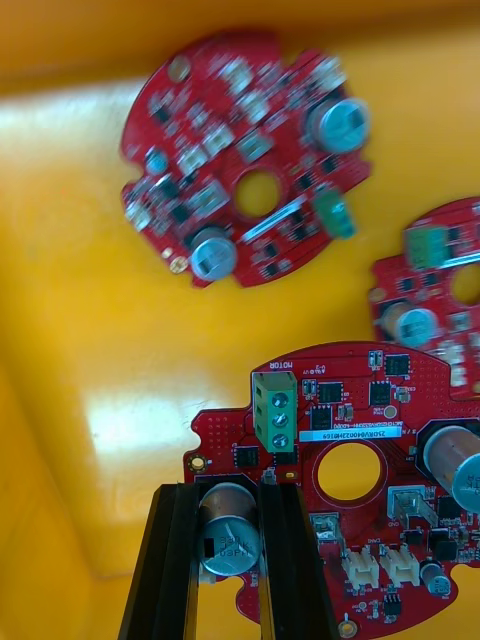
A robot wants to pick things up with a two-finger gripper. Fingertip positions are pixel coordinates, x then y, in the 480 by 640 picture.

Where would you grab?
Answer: [[296, 232], [368, 193]]

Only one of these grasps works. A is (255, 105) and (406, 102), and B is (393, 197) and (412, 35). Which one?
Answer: A

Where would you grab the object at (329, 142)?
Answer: [[283, 110], [380, 113]]

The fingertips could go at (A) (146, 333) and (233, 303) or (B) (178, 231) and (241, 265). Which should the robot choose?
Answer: B

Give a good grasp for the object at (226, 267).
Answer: [[164, 265], [259, 234]]

